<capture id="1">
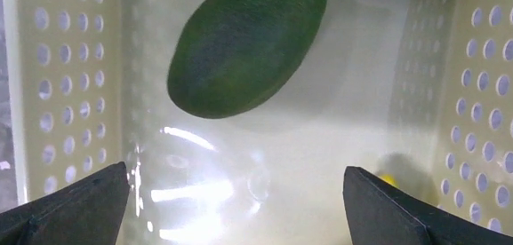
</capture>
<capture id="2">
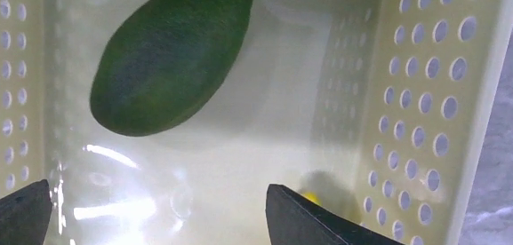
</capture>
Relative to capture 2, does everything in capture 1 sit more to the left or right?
right
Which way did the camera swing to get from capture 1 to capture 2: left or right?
right
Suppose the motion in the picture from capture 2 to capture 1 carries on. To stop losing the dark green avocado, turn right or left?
right
